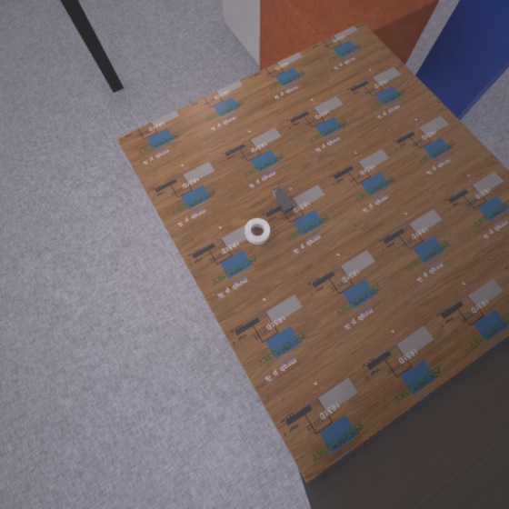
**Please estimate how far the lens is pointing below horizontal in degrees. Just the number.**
73

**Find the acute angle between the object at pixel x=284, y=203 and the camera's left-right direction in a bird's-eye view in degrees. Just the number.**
61

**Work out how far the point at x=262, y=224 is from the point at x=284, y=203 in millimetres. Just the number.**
80

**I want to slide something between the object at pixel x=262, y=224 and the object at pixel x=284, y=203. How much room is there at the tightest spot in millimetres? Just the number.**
55

